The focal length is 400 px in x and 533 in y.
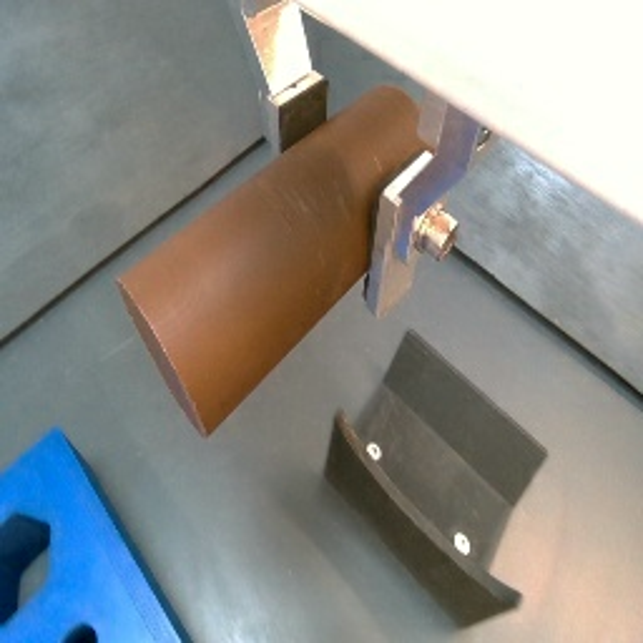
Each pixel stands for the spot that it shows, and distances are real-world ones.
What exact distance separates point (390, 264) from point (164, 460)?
23.1 centimetres

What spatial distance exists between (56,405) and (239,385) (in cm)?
26.7

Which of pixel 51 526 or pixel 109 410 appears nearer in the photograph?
pixel 51 526

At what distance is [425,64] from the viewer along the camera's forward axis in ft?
0.24

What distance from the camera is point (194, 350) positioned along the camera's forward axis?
0.332 feet

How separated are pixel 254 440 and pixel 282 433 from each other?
0.071 ft

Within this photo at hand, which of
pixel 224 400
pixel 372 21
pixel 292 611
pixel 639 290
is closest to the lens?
pixel 372 21

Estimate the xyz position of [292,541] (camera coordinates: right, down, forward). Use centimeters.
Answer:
(-1.5, 11.3, 27.3)

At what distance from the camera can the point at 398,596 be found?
0.860 feet

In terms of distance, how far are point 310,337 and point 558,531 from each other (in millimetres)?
222

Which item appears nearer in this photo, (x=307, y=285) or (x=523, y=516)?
(x=307, y=285)

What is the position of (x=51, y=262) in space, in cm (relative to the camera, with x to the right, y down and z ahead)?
(-22.8, -4.0, 33.8)

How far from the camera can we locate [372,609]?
0.846ft

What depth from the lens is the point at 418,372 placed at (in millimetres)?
313

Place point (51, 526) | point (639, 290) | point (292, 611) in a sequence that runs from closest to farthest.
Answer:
1. point (51, 526)
2. point (292, 611)
3. point (639, 290)

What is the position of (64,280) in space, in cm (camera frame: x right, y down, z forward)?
(-22.1, -2.9, 34.5)

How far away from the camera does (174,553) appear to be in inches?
10.41

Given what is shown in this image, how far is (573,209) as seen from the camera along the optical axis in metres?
0.36

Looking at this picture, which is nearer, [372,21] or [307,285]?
[372,21]

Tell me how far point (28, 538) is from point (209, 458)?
11.5cm

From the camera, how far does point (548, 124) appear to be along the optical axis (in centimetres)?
6.2

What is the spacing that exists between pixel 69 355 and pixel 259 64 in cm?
28.2

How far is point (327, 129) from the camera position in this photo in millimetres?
136
